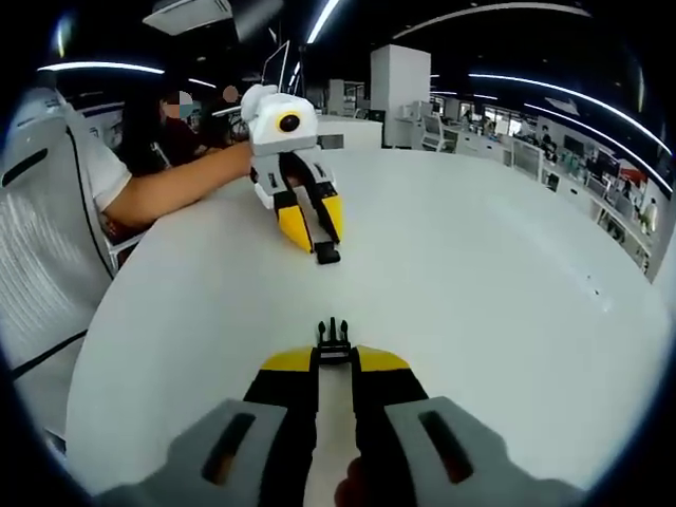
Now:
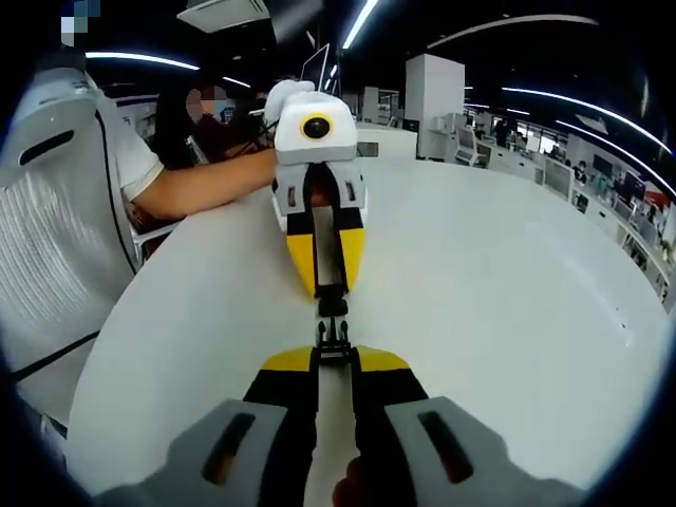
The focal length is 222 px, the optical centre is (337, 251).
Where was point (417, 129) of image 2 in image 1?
[383, 119]
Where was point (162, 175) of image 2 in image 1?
[131, 183]
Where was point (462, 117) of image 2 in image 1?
[428, 105]
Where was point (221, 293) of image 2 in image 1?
[194, 281]
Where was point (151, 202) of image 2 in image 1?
[122, 210]
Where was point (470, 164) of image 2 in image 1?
[437, 150]
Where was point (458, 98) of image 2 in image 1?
[424, 87]
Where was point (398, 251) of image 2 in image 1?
[356, 230]
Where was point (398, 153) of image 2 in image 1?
[364, 143]
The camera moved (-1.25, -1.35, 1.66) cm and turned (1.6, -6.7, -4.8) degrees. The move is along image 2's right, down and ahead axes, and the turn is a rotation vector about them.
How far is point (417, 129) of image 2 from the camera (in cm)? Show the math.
Same point in image 1: (383, 119)
Lens distortion: too large to triangulate
Estimated depth ≈ 397.7 cm
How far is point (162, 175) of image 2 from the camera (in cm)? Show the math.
Same point in image 1: (131, 183)
Lens distortion: too large to triangulate
Estimated depth ≈ 27.3 cm
